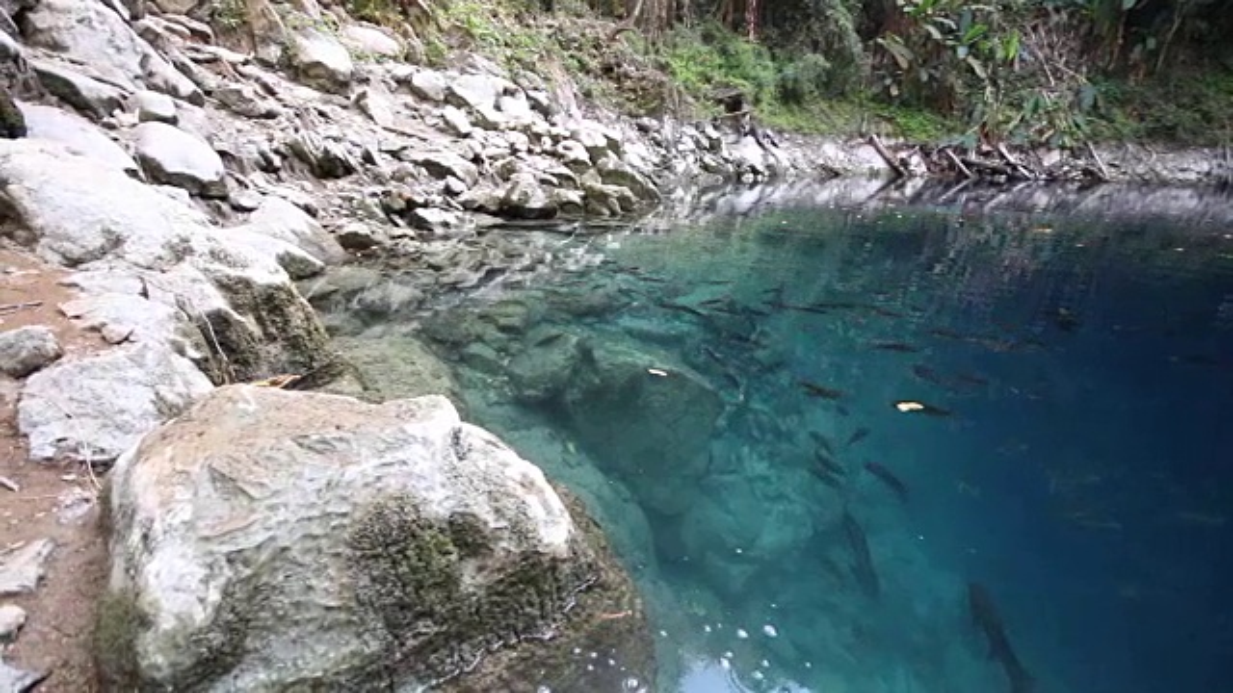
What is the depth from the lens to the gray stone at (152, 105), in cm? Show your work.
Opposite edges: (132, 103), (176, 107)
True size parallel to the image plane ≈ 31.1 cm
Size in pixels = √((176 − 132)² + (107 − 103)²) = 44 px
Focal length ≈ 760 px
Depth = focal length × true size / size in pixels = 760 × 31.1 / 44 = 537.2 cm
